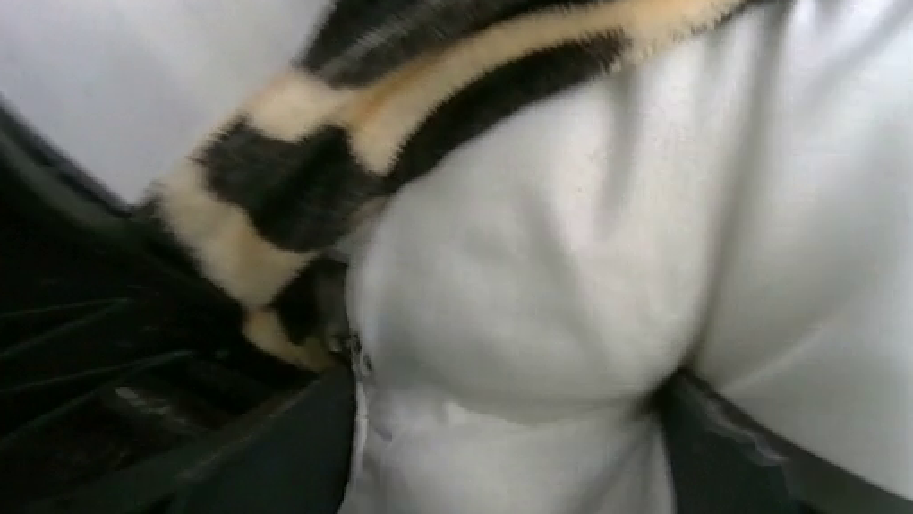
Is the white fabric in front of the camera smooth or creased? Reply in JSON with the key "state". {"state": "creased"}
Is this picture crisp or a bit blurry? A bit blurry
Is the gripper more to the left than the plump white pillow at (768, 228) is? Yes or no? yes
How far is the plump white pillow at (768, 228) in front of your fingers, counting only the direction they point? 0.008 m
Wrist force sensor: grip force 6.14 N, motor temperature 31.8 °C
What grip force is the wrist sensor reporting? 6.14 N
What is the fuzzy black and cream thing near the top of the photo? A patterned plush cloth or blanket
